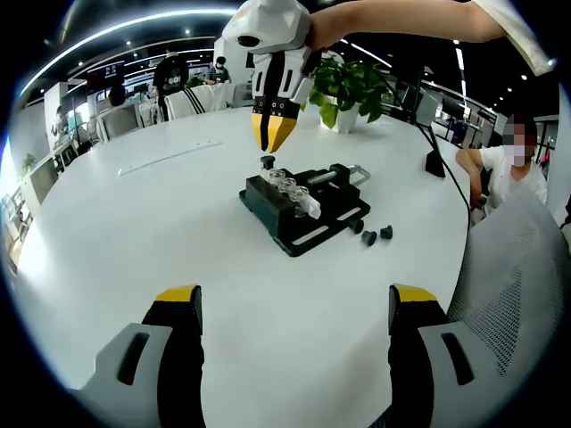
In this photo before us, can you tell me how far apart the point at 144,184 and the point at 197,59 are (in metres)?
6.070

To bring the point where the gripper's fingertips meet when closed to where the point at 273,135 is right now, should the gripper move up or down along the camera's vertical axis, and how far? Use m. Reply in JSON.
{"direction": "up", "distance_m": 0.136}

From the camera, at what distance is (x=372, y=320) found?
140 mm

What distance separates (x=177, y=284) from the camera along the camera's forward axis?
152mm

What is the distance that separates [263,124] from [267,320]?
0.674 feet

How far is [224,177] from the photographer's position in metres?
0.325

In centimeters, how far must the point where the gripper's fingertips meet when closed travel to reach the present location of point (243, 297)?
6.8

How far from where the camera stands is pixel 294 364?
0.355ft

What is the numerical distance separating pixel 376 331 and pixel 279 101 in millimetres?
249

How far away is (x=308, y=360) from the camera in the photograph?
11.1 cm

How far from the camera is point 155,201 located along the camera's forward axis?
0.254 metres

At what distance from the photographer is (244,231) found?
0.225m

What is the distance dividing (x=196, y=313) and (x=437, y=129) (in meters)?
5.314

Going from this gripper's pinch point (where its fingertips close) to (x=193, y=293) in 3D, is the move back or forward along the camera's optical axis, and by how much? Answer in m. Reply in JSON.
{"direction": "back", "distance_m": 0.028}

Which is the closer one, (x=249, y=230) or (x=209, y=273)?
(x=209, y=273)

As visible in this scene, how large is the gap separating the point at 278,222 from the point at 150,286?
16.2cm

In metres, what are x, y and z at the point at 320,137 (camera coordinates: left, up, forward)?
(-0.090, 0.219, 0.575)

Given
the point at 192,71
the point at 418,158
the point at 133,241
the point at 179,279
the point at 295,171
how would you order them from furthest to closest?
the point at 192,71 → the point at 418,158 → the point at 295,171 → the point at 133,241 → the point at 179,279

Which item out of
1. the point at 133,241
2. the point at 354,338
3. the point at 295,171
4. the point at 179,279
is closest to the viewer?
the point at 354,338

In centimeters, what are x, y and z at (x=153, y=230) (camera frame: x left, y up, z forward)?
(19.0, -3.4, 20.5)

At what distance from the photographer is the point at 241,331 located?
128mm

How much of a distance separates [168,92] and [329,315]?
8.003 feet

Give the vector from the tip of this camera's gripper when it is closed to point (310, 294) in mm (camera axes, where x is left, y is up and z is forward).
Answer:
(-14, -25, 48)

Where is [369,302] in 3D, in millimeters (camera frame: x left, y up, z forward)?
(-75, -95, 156)

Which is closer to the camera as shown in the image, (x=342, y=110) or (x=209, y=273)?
(x=209, y=273)

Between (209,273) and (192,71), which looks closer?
(209,273)

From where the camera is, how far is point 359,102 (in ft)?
1.826
